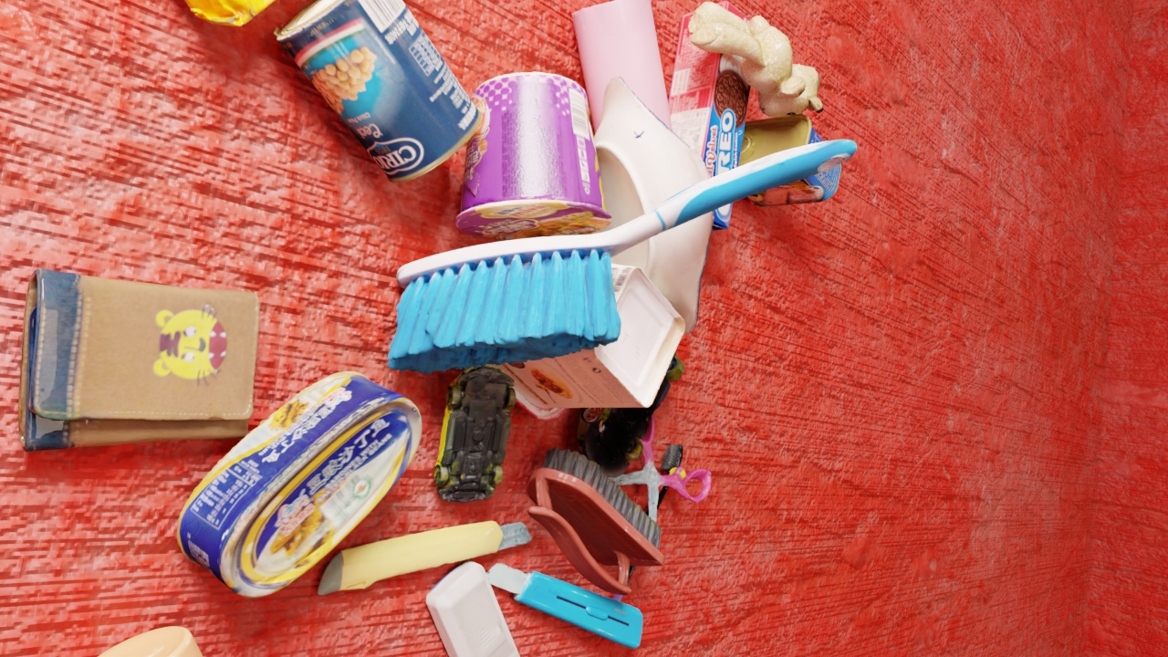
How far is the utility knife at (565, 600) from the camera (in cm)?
69.3
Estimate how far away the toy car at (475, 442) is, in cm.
60.0
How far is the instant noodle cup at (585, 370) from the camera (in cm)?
62.2
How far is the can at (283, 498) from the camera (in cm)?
49.8
